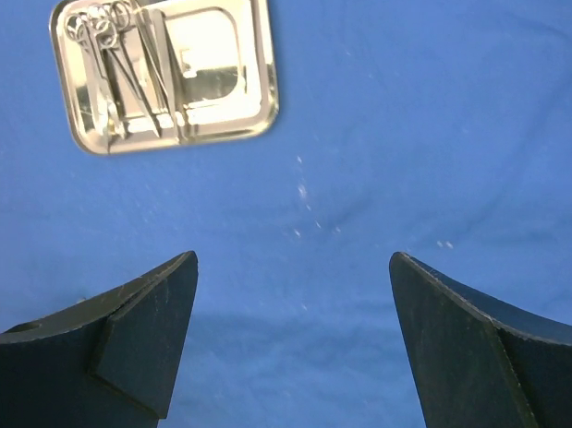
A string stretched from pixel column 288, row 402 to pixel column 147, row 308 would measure 370 mm.
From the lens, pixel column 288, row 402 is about 414 mm away.
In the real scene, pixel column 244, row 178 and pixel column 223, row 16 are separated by 158 mm, point to point.
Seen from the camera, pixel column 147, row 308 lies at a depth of 100 mm.
